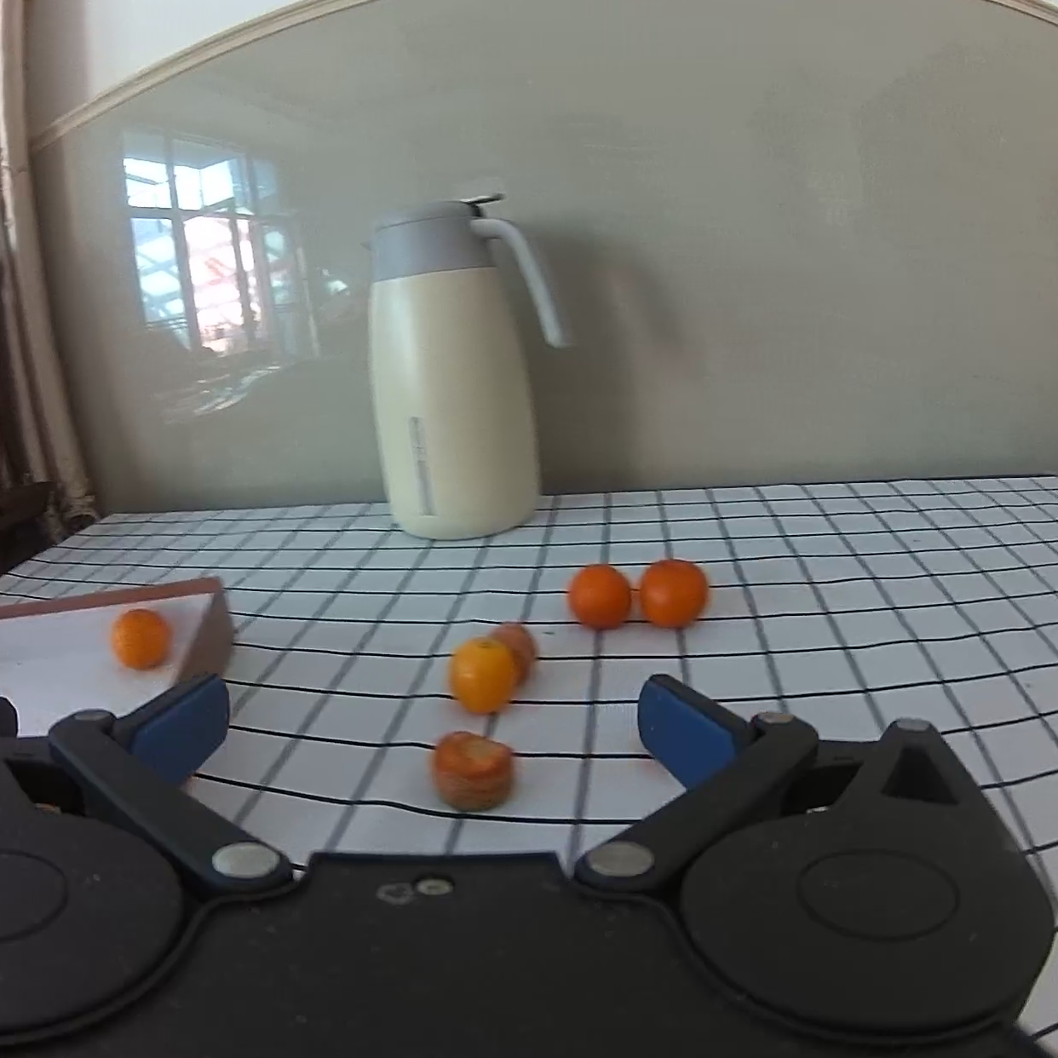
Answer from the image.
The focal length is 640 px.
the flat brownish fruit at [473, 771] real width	3 cm
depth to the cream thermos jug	49 cm
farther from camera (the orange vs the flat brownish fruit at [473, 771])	the orange
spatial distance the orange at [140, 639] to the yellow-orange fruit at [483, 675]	22 cm
